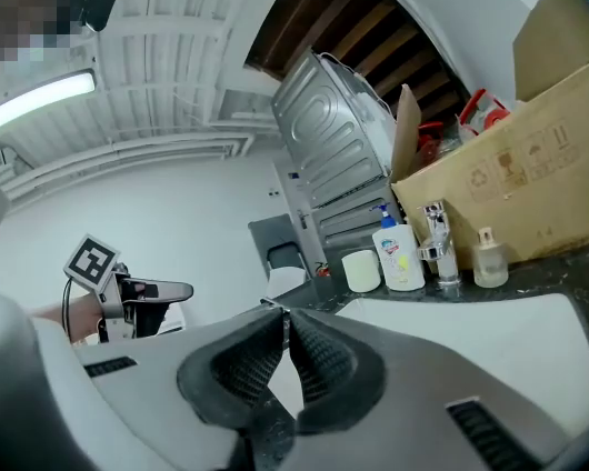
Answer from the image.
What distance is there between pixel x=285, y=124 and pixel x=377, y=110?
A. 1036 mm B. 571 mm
B
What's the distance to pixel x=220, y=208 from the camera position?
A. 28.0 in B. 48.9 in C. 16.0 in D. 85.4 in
D
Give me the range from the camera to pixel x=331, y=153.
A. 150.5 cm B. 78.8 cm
B
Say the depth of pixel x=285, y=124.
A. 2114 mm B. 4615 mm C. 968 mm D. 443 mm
C
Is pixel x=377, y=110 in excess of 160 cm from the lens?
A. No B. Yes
A
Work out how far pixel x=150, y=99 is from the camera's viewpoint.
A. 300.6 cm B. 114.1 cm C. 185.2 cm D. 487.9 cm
B
